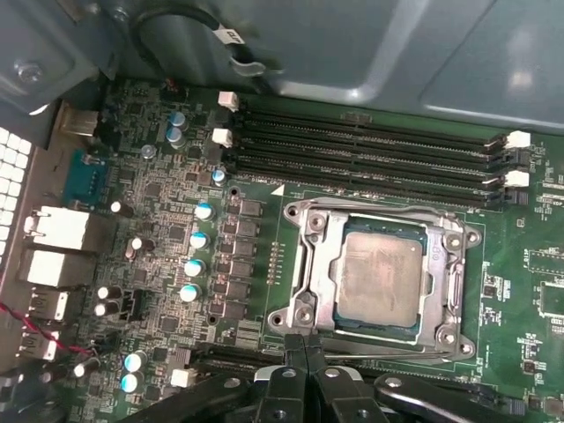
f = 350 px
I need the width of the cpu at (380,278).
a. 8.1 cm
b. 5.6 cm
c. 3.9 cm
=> c
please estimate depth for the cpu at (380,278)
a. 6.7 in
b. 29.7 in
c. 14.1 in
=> a
